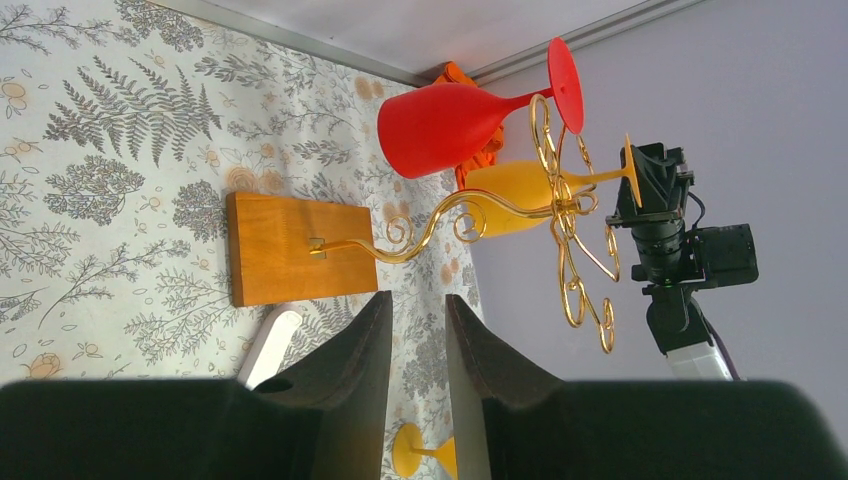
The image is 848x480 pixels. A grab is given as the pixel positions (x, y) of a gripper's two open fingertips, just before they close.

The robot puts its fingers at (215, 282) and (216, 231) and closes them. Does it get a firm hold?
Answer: No

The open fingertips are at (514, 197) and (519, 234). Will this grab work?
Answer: Yes

